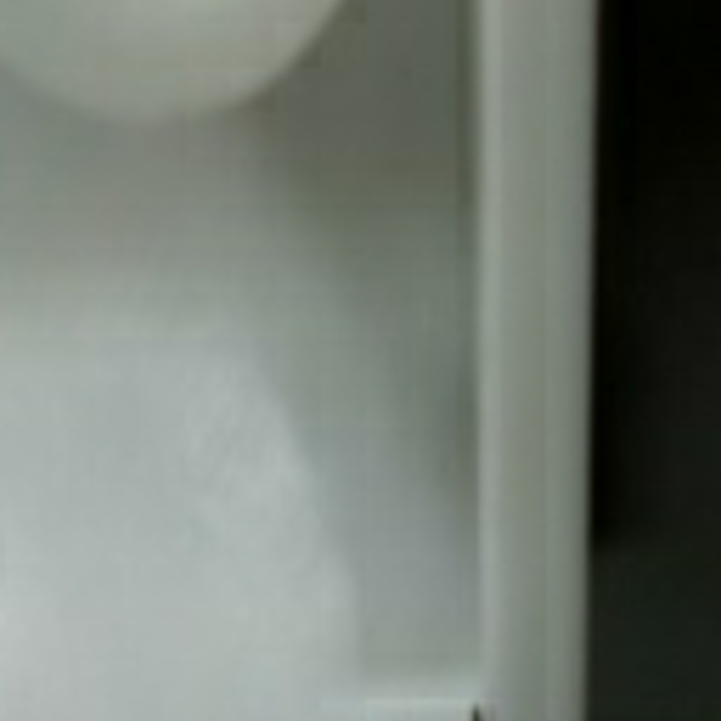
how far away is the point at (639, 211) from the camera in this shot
8.7 centimetres.

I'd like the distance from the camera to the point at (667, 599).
9.7 centimetres.

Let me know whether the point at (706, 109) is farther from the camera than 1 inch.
Yes.

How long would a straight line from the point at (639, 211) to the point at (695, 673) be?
3.3 centimetres.

